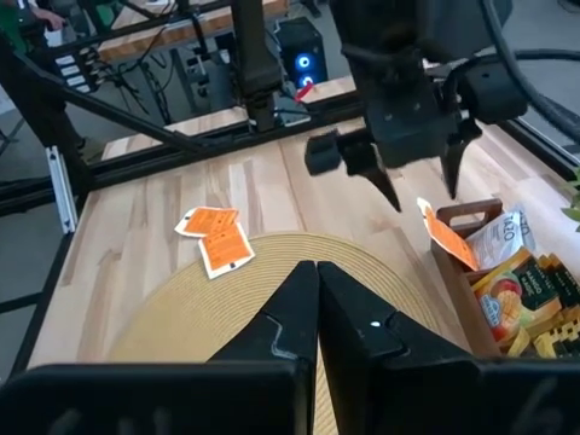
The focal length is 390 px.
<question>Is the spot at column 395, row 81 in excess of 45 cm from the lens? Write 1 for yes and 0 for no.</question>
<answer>0</answer>
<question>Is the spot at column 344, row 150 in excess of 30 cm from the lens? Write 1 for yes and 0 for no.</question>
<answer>1</answer>
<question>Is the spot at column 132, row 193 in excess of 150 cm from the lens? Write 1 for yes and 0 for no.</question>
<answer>0</answer>
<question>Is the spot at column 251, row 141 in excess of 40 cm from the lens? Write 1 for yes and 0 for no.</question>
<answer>1</answer>
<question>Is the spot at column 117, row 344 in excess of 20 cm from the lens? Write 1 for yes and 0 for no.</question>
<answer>1</answer>
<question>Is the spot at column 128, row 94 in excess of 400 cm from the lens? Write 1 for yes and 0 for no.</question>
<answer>0</answer>
